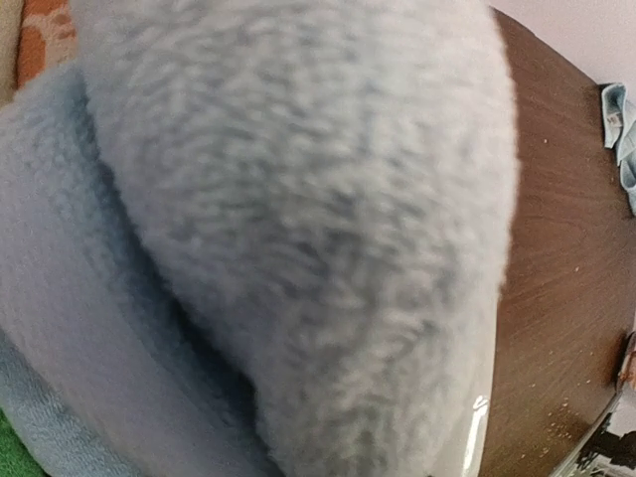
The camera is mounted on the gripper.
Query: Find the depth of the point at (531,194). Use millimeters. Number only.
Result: 281
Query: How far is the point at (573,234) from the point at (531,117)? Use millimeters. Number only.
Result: 164
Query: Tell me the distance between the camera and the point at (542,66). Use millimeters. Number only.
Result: 292
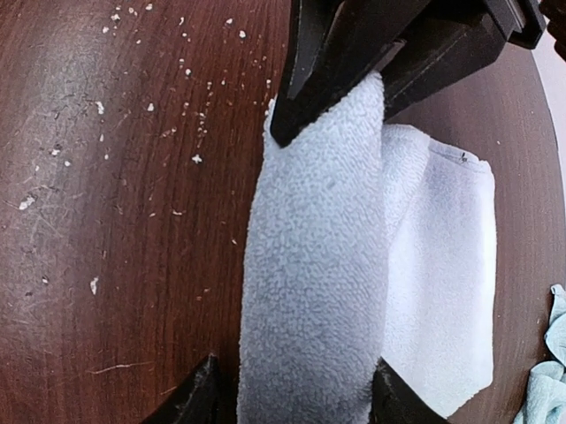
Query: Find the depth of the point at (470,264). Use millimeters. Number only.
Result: 162
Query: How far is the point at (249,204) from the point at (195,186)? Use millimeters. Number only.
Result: 23
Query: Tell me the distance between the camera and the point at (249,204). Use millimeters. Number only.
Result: 121
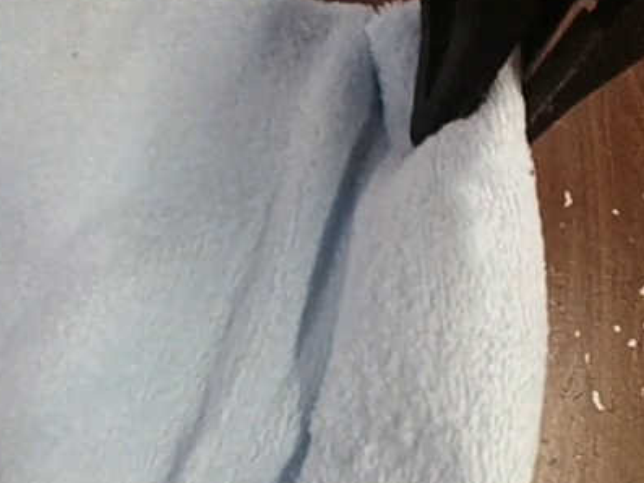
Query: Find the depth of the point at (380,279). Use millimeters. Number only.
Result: 117
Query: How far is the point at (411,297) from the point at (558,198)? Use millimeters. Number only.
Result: 92
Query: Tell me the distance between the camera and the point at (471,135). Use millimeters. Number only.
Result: 120
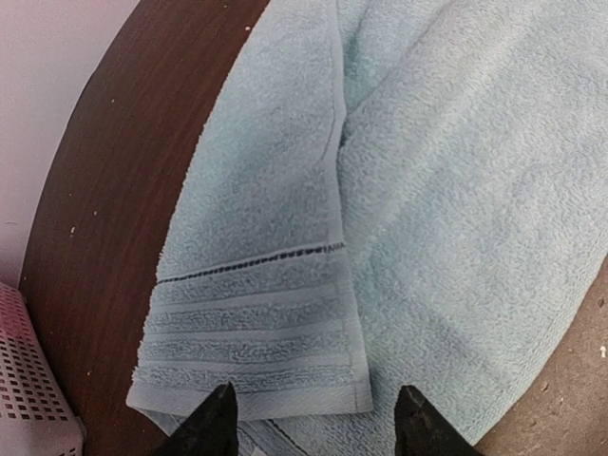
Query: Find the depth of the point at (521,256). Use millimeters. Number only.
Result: 100
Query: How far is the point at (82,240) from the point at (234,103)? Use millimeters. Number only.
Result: 205
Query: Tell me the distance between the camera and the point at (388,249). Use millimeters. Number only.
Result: 123
